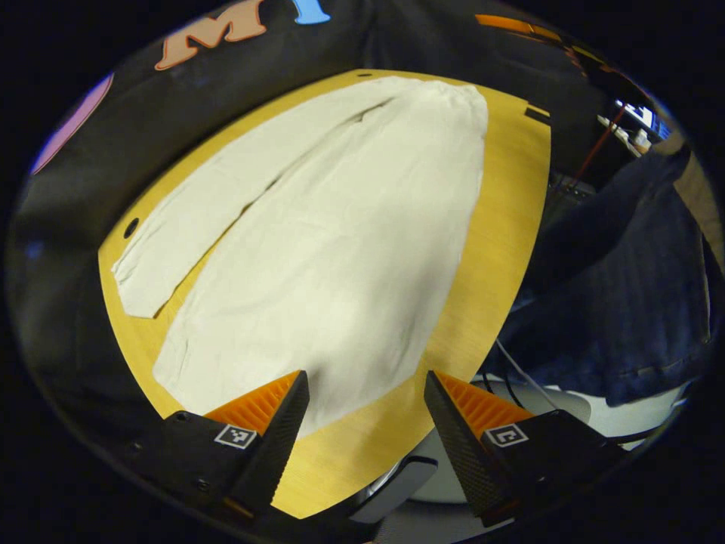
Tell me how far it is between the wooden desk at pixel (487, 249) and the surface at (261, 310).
0.188 m

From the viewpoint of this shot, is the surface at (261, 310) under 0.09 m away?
No

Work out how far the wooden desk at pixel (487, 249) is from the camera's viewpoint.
0.172 m

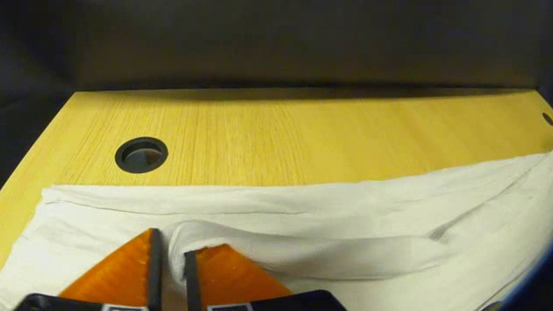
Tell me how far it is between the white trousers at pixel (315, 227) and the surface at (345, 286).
0.060 m

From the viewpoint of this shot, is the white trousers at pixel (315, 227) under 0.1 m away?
No

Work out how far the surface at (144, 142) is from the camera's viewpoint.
0.281 m

